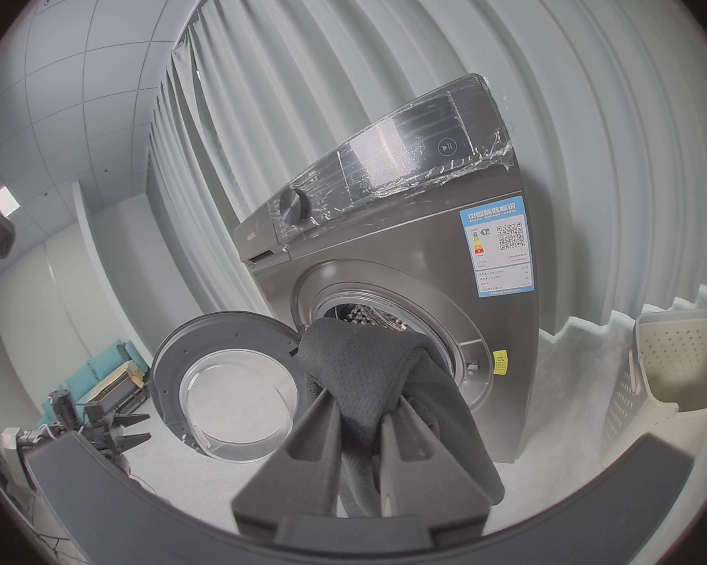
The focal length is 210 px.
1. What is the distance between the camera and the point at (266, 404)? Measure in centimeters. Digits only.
49.1
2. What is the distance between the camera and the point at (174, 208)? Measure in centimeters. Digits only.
180.9
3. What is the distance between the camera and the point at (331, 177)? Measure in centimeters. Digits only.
26.5
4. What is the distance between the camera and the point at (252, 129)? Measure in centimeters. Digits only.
94.1
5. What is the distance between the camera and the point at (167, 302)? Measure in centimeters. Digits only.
318.1
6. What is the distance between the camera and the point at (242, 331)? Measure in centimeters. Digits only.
45.0
